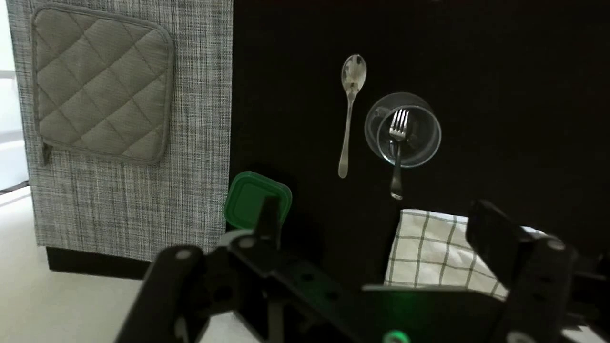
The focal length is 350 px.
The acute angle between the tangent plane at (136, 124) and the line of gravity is 88 deg.
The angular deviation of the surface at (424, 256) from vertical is 82 deg.
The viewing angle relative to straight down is 17 deg.
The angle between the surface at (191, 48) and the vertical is 89 deg.
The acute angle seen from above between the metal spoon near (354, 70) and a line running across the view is 82 deg.
